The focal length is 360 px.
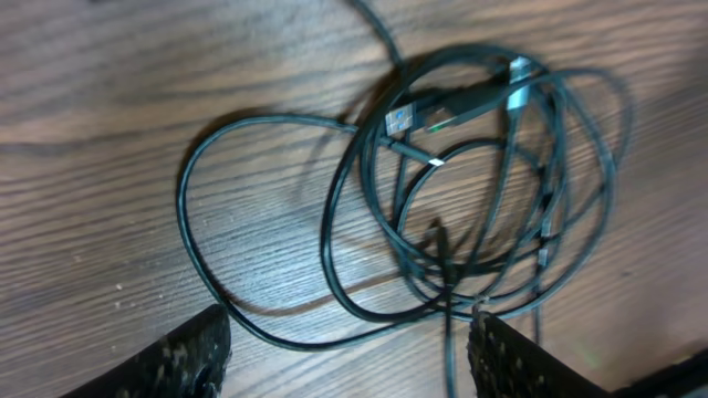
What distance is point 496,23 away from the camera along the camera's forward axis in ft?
0.601

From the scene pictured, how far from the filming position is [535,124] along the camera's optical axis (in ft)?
0.698

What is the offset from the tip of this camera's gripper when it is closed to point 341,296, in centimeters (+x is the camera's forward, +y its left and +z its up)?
(11.8, 0.7, -2.4)

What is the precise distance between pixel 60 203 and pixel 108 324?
69mm

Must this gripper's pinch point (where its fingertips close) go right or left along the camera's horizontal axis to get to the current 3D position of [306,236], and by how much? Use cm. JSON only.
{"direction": "left", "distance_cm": 2.6}

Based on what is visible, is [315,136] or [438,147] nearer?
[315,136]

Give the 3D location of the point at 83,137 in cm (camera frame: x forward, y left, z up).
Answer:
(15.1, 11.6, 2.7)

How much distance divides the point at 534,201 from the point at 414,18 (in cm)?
14.1

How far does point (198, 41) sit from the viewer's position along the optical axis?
15.1 centimetres

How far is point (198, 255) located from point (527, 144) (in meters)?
0.198

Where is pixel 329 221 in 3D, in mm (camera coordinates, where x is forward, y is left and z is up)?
(196, 14, -12)

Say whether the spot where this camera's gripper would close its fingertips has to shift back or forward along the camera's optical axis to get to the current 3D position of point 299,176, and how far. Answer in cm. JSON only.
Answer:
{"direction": "forward", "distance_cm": 8.9}

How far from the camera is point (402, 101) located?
18.5 cm

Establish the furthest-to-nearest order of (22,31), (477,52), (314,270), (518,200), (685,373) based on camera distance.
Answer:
1. (685,373)
2. (518,200)
3. (314,270)
4. (477,52)
5. (22,31)

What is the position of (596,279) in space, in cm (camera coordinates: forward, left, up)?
(28.3, -19.2, -6.3)

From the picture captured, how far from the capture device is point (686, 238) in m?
0.295

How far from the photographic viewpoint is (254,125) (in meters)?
0.169

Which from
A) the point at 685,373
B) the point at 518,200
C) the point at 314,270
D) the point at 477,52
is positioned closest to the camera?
the point at 477,52

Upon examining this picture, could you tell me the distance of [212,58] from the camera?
0.154 m

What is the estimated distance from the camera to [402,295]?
0.233 metres

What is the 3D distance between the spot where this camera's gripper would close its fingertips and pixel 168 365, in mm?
45

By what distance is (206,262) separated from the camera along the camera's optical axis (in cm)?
18.8

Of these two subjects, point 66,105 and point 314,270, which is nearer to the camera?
point 66,105

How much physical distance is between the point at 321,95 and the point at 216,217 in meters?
0.080

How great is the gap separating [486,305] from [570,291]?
7.7 centimetres

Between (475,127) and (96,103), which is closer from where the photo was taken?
(96,103)

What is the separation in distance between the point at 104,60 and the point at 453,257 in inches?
8.23
